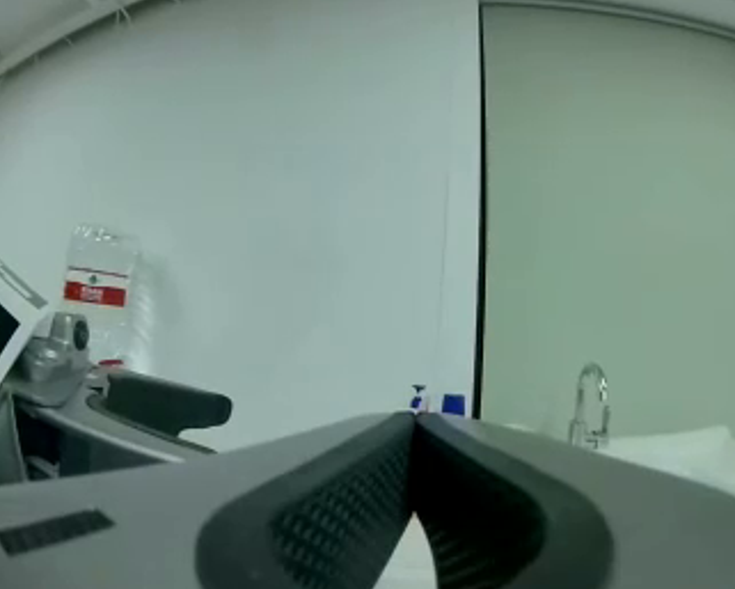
Prompt: Could you check if point 502,136 is closer to the camera than 0.7 m?
Response: no

Prompt: Distance of point 232,266 from the lens?
Response: about 1.091 m

Prompt: What's the camera's distance to point 667,67?
Response: about 0.939 m

Prompt: Estimate the distance between the camera and point 271,221.
Response: about 1.076 m

Prompt: Give me the direct distance from point 633,241 to point 232,266.
Response: about 1.309 m

Prompt: From the camera, how far is point 610,161?
Response: about 0.968 m

